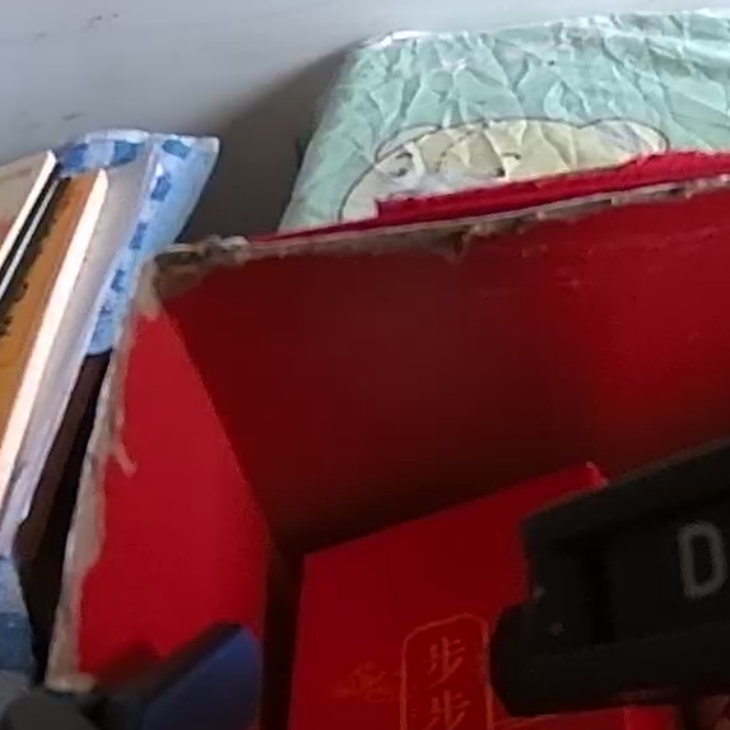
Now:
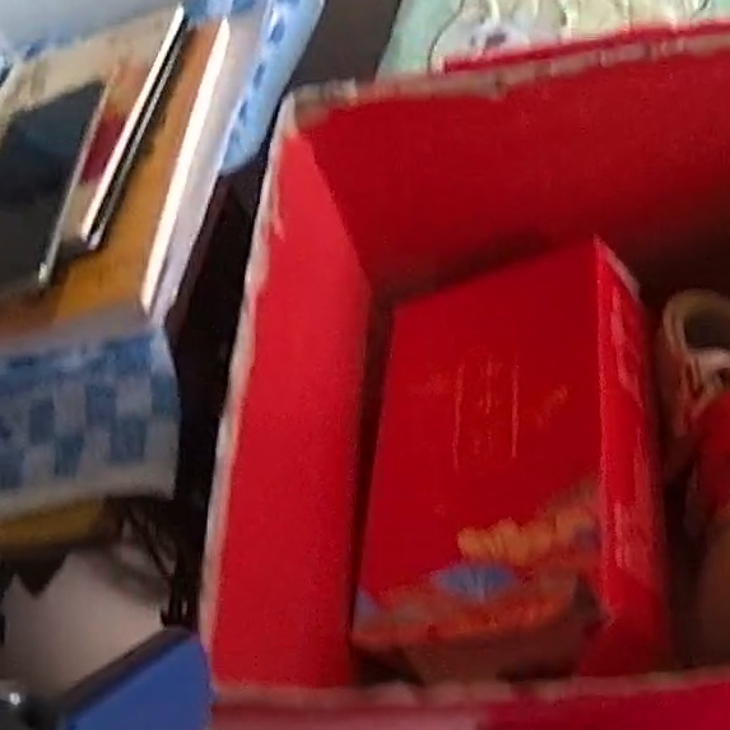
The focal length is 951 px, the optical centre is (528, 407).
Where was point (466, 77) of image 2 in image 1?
[412, 223]
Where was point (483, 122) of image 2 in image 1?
[433, 293]
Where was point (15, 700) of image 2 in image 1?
on the gripper
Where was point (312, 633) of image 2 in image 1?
out of view
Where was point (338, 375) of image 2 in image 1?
hidden
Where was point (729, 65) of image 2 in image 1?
out of view
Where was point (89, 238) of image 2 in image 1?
out of view
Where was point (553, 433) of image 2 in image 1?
out of view
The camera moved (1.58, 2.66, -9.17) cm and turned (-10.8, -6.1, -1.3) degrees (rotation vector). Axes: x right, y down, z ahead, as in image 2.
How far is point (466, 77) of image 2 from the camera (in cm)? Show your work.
Same point in image 1: (412, 223)
Lens distortion: too large to triangulate
Depth by eye ~ 26.8 cm
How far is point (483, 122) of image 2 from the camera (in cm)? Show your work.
Same point in image 1: (433, 293)
Lens distortion: too large to triangulate
Depth by eye ~ 28.2 cm
